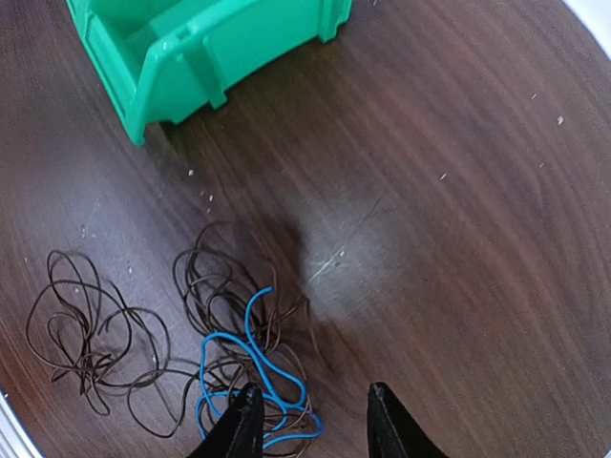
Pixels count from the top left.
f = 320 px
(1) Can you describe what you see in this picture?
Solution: A tangle of dark brown and blue cords lies on a brown wood-grain surface, with part of a green plastic container at the top and dark gripper tips at the bottom edge.
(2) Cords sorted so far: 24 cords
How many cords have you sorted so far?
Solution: You have told me 24 cords, so I have sorted 24 cords so far.
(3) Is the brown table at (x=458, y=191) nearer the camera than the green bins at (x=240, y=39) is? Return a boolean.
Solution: False
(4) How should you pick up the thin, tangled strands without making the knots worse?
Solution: Grip gently and lift slowly
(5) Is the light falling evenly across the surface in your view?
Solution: No, there is a bright patch of glare near the middle.
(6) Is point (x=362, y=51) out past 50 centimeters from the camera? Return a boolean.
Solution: False
